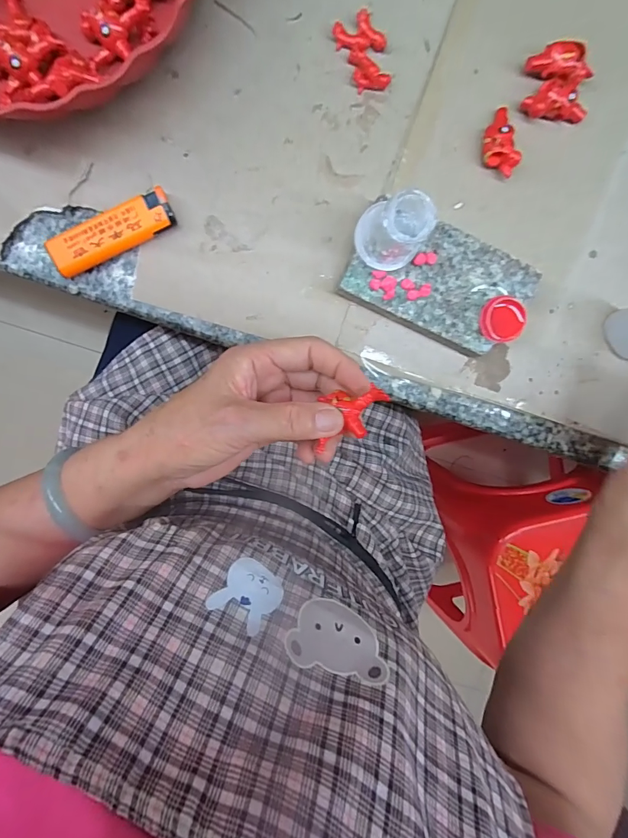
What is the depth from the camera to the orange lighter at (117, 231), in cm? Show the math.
Opposite edges: (52, 261), (169, 205)
Real size across the view ≈ 8.2 cm
Apparent size = √((169 − 52)² + (261 − 205)²) = 130 px
Focal length ≈ 400 px
Depth = focal length × real size / apparent size = 400 × 8.2 / 130 = 25.2 cm
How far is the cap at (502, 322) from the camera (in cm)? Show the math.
Opposite edges: (479, 319), (527, 319)
Real size across the view ≈ 2.9 cm
Apparent size = 527 − 479 = 48 px
Depth = focal length × real size / apparent size = 400 × 2.9 / 48 = 24.2 cm
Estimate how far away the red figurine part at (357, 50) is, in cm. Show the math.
Opposite edges: (339, 21), (373, 91)
Real size across the view ≈ 4.6 cm
Apparent size = √((373 − 339)² + (91 − 21)²) = 78 px
Depth = focal length × real size / apparent size = 400 × 4.6 / 78 = 23.6 cm
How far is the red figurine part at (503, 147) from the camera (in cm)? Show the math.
Opposite edges: (494, 112), (511, 175)
Real size across the view ≈ 4.0 cm
Apparent size = √((511 − 494)² + (175 − 112)²) = 65 px
Depth = focal length × real size / apparent size = 400 × 4.0 / 65 = 24.6 cm
